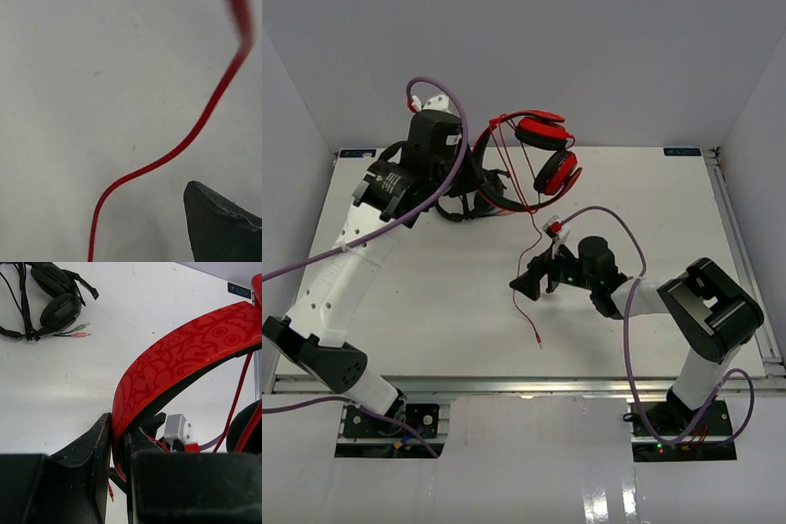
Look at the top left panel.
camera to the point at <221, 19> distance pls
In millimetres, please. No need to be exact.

251 mm.

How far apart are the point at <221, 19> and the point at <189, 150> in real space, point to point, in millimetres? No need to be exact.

94 mm.

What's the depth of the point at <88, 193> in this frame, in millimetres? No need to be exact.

230 mm.

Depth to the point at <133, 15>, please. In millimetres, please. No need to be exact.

280 mm.

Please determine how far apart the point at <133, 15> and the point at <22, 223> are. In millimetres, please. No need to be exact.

171 mm.

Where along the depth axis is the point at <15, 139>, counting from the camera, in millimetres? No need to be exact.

270 mm.

